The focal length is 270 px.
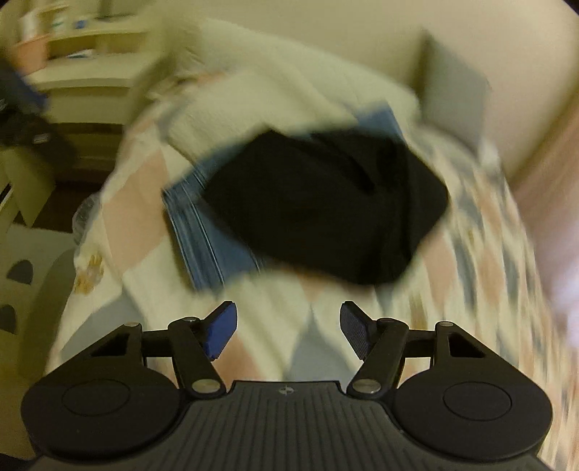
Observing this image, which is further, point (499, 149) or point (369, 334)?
point (499, 149)

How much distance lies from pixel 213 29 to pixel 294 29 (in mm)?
292

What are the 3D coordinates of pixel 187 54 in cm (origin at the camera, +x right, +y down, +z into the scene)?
(-30.8, -59.6, 64.7)

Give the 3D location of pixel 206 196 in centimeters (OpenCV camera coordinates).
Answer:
(-10.4, -6.4, 33.7)

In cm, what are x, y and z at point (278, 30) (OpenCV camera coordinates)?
(-2.7, -75.3, 72.2)

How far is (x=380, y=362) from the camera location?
0.067 meters

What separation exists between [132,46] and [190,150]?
717mm

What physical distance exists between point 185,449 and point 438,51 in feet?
3.955

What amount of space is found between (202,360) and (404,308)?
420mm

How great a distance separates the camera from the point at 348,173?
0.393 metres

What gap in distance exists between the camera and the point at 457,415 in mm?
41

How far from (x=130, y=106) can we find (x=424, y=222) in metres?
0.783

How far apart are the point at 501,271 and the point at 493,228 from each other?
0.531 feet

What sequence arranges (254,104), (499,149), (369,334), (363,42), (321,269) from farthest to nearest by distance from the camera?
(499,149) > (363,42) > (254,104) > (321,269) > (369,334)

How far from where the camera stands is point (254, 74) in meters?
0.508

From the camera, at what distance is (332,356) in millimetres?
333

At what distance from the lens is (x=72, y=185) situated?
3.379ft

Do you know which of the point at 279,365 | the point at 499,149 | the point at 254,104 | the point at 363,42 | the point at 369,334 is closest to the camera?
the point at 369,334

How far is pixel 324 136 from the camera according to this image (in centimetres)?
44.6

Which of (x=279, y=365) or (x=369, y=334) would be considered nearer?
(x=369, y=334)

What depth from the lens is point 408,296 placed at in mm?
428

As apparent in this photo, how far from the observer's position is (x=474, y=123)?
852 millimetres
